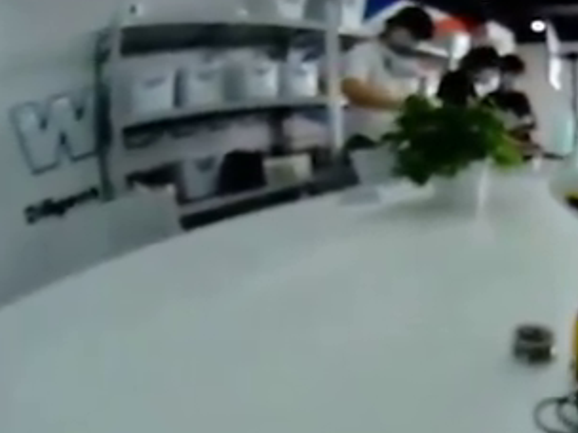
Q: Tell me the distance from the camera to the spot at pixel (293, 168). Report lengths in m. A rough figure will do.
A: 2.9 m
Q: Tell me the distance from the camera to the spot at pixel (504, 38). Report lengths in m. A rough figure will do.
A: 4.4 m
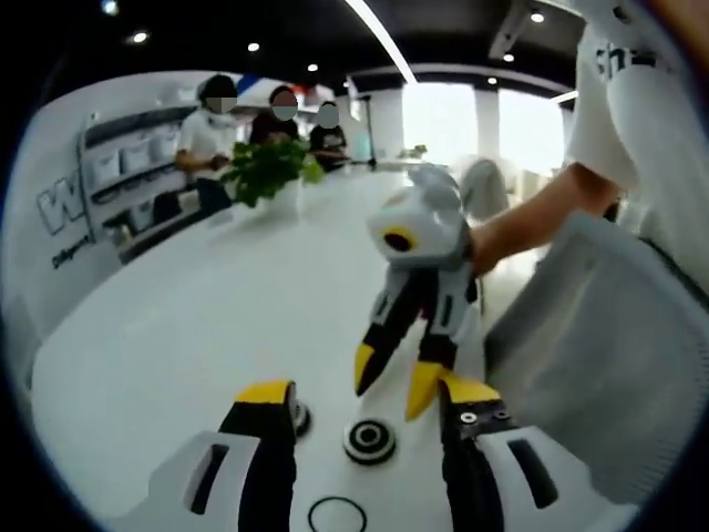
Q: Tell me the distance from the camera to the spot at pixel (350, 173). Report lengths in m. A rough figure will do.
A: 1.8 m
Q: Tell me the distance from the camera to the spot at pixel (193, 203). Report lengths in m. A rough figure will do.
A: 1.9 m
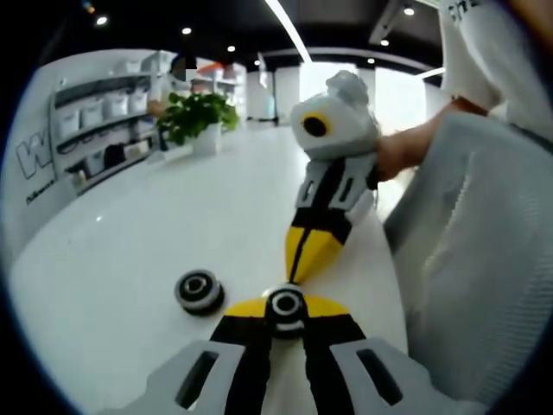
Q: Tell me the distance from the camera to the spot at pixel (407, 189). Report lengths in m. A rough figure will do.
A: 0.2 m
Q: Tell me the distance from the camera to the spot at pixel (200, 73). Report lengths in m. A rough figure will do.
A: 2.7 m
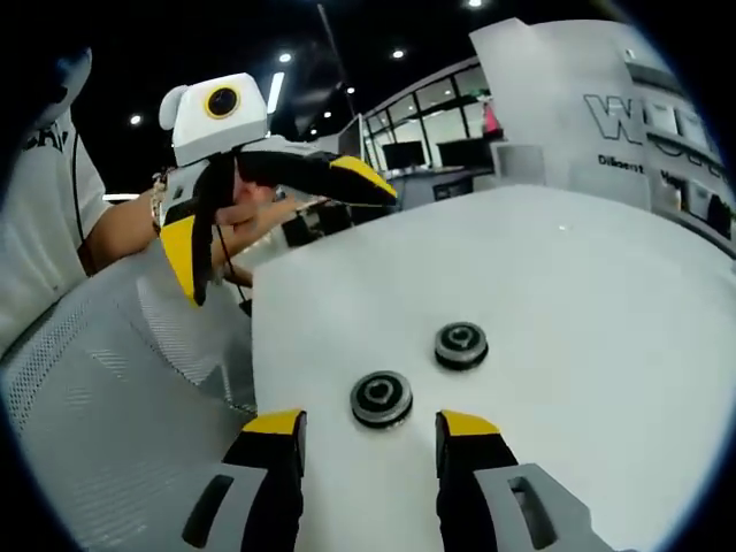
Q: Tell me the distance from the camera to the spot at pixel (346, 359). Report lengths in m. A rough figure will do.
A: 0.2 m
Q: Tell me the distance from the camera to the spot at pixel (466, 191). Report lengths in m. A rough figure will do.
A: 2.1 m
